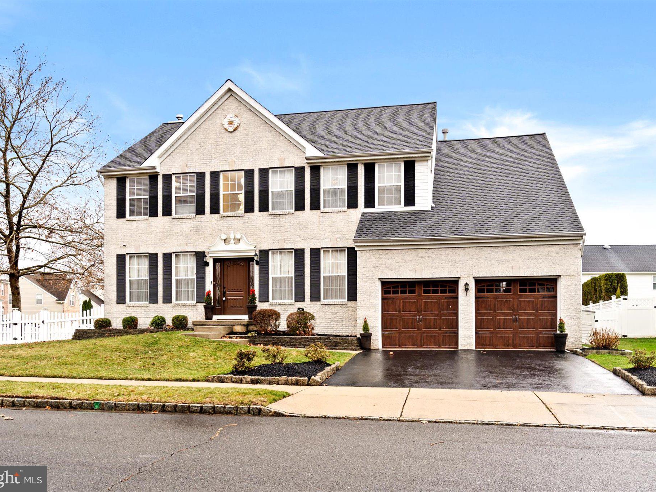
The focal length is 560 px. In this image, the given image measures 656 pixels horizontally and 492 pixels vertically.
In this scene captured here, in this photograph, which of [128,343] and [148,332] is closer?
[128,343]

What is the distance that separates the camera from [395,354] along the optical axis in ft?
57.5

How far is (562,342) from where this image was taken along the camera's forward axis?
17.7m

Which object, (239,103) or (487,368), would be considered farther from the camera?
(239,103)

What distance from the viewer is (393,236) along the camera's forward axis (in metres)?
19.5

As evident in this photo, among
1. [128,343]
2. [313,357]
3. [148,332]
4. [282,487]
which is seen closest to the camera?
[282,487]

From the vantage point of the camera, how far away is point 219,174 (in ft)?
74.7

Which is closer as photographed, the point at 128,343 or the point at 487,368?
the point at 487,368

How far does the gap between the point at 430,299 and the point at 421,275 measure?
3.12 feet

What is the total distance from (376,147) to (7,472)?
17637 millimetres

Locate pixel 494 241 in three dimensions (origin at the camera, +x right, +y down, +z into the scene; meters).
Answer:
(5.64, -0.15, 18.82)

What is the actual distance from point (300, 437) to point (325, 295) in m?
13.5

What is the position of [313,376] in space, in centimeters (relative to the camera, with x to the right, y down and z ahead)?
(-32, 288, 1234)

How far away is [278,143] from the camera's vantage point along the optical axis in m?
22.3

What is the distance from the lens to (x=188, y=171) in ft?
75.6

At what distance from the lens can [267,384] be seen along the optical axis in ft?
39.8

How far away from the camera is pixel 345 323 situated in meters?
21.0

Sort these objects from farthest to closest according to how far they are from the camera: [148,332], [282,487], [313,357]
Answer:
[148,332]
[313,357]
[282,487]

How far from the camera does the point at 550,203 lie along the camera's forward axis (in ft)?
66.3

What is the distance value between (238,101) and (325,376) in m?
13.7

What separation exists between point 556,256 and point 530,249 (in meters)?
0.87

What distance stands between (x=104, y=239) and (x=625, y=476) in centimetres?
2286

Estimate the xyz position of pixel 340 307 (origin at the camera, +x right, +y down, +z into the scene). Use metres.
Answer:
(0.49, 2.32, 21.06)
